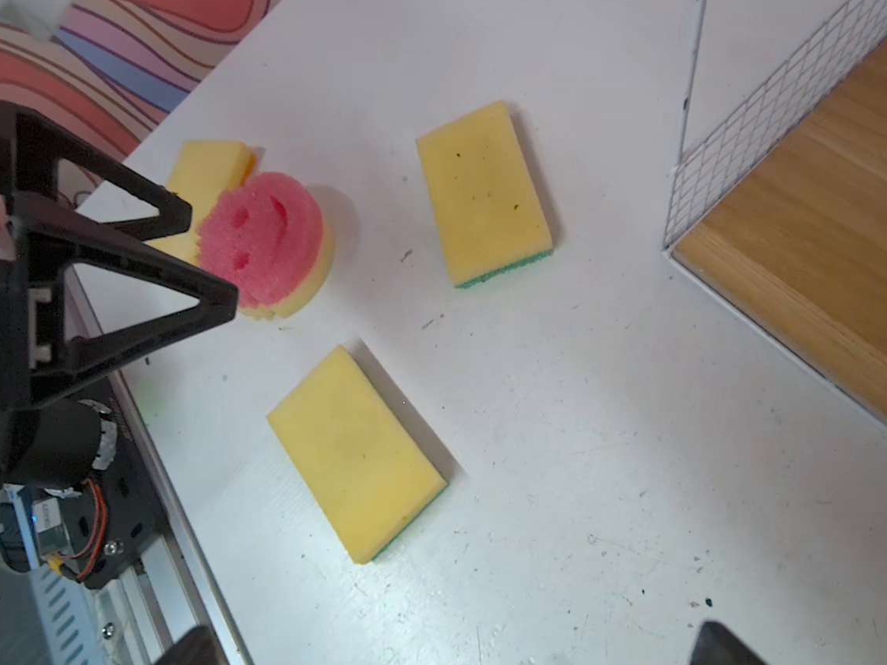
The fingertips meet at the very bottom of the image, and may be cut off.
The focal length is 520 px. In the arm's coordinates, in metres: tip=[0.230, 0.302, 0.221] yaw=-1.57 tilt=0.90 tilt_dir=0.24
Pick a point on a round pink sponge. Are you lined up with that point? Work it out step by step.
Round pink sponge: pixel (266, 233)
Where the gripper would land, going straight down: (563, 613)
Error right in the image ≈ -0.195 m
Error up in the image ≈ 0.236 m
Image right, in the arm's axes = (cos(yaw), sin(yaw)) = (cos(-1.57), sin(-1.57)) = (0.001, -1.000)
Image up, in the arm's axes = (-sin(yaw), cos(yaw)) = (1.000, 0.001)
Move = error right · image right + error up · image up = -0.195 · (0.001, -1.000) + 0.236 · (1.000, 0.001) = (0.236, 0.195) m
Goal = tip + move = (0.230, 0.302) + (0.236, 0.195) = (0.466, 0.497) m
Length of the move = √(0.236² + 0.195²) = 0.306 m
Lined up (within 0.02 m)? 0.306 ≥ 0.02, so no
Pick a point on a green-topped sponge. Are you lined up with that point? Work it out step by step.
Green-topped sponge: pixel (484, 198)
Where the gripper would land, going straight down: (563, 613)
Error right in the image ≈ -0.033 m
Error up in the image ≈ 0.240 m
Image right, in the arm's axes = (cos(yaw), sin(yaw)) = (cos(-1.57), sin(-1.57)) = (0.001, -1.000)
Image up, in the arm's axes = (-sin(yaw), cos(yaw)) = (1.000, 0.001)
Move = error right · image right + error up · image up = -0.033 · (0.001, -1.000) + 0.240 · (1.000, 0.001) = (0.240, 0.033) m
Goal = tip + move = (0.230, 0.302) + (0.240, 0.033) = (0.470, 0.335) m
Length of the move = √(0.240² + 0.033²) = 0.242 m
Lined up (within 0.02 m)? 0.242 ≥ 0.02, so no
